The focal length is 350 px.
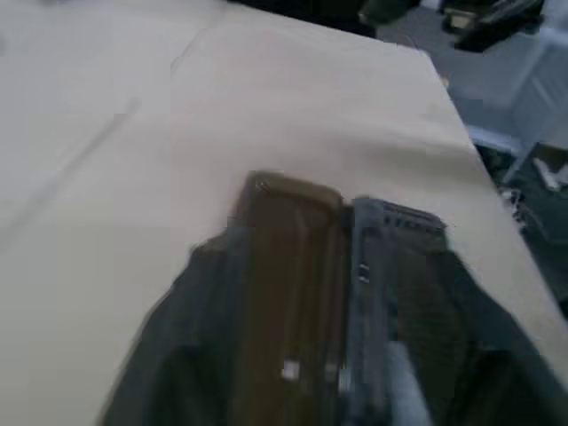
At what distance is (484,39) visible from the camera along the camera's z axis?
0.22 m

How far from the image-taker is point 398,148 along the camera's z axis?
39.9cm

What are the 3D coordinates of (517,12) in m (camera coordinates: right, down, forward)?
(0.146, -0.126, 0.216)

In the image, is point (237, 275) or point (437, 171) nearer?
point (237, 275)

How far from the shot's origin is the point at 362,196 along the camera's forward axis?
29.7 cm

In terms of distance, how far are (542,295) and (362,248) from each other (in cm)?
15.7

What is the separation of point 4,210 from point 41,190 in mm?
27

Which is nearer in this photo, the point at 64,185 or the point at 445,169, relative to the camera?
the point at 64,185

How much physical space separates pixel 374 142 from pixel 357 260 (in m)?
0.20

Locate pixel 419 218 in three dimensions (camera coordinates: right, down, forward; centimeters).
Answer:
(11.1, 0.4, 28.6)

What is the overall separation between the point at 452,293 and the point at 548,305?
0.27 metres

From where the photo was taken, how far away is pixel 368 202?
0.949 feet

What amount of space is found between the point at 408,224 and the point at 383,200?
0.03m

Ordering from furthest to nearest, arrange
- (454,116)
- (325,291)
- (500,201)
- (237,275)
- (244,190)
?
1. (454,116)
2. (500,201)
3. (244,190)
4. (325,291)
5. (237,275)

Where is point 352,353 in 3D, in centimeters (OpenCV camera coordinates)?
(3.9, 7.9, 19.8)

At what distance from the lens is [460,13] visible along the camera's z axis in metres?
0.27

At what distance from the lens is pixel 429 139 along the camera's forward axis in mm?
433

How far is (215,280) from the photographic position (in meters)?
0.07

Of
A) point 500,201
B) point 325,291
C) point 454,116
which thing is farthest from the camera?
point 454,116

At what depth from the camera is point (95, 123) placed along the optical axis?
32.3 cm

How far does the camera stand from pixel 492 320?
2.60 inches

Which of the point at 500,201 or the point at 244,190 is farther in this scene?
the point at 500,201

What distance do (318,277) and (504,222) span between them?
0.22 metres
